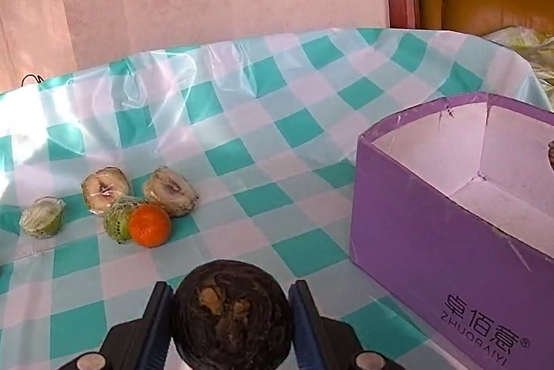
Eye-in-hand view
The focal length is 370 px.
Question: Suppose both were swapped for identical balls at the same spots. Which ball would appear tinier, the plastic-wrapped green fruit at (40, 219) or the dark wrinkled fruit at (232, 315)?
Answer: The plastic-wrapped green fruit

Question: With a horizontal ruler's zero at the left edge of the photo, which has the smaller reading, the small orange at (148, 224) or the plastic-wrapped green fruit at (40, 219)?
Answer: The plastic-wrapped green fruit

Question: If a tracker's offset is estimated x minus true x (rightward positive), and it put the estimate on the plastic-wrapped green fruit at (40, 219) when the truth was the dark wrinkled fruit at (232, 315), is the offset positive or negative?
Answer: Negative

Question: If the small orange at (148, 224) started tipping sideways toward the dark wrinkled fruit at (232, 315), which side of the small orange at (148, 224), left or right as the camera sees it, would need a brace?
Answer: Right

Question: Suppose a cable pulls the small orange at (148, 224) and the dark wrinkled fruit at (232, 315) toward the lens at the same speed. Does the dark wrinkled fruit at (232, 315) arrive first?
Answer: Yes

